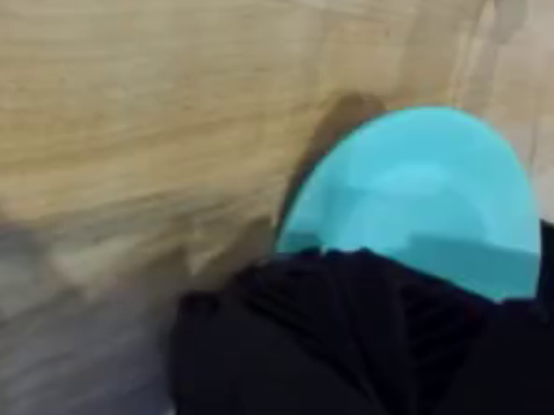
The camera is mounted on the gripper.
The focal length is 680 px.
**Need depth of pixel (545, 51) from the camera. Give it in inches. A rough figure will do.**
20 in

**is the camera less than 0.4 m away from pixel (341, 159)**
Yep

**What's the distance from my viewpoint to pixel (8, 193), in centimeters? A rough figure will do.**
11 cm

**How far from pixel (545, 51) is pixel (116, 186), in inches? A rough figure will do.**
17 in

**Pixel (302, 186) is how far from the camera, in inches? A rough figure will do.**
8 in

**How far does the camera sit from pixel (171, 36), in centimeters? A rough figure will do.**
14 cm

